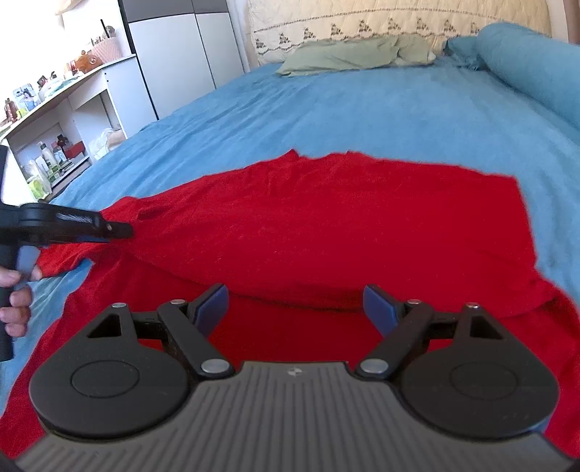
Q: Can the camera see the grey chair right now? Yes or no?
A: No.
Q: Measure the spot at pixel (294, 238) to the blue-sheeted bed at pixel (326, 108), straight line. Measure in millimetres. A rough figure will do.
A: The distance is about 403 millimeters.
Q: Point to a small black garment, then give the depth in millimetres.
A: This photo doesn't show any small black garment.
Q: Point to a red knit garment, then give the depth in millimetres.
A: (326, 224), 241 millimeters
